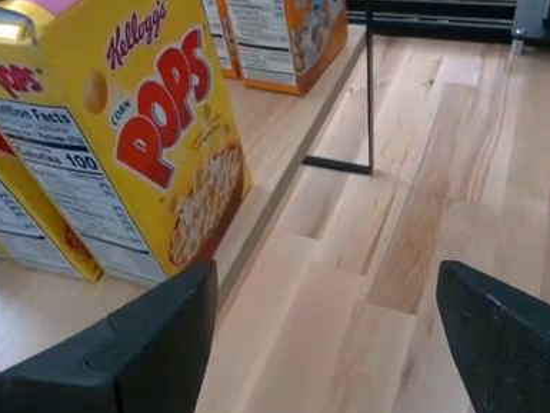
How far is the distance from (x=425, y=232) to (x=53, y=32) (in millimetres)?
324

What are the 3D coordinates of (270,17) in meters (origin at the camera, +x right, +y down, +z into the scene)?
(-0.002, -0.100, 0.245)

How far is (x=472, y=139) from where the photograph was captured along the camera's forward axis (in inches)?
17.30

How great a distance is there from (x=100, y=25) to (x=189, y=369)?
96mm

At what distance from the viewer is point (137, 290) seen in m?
0.204

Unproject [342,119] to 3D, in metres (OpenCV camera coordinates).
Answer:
(0.072, -0.093, 0.491)

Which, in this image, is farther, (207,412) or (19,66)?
(207,412)

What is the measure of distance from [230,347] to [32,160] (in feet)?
0.745

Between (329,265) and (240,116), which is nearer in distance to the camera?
(240,116)

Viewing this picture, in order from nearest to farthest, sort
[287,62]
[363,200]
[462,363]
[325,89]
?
[462,363] → [287,62] → [325,89] → [363,200]

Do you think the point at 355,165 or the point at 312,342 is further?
the point at 355,165

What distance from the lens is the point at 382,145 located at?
1.494 feet

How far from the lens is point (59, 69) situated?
11.9 cm

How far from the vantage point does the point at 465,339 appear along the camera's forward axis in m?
0.091

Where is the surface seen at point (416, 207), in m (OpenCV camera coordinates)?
(0.122, 0.001, 0.395)

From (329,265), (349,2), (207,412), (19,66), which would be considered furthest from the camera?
(349,2)

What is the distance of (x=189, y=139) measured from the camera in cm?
17.6

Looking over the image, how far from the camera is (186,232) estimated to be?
185mm

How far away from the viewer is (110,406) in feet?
0.189

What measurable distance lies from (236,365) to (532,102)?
385 millimetres

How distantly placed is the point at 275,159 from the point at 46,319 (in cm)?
13.1

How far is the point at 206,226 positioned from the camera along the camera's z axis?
19.9 centimetres

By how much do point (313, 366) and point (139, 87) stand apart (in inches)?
9.37
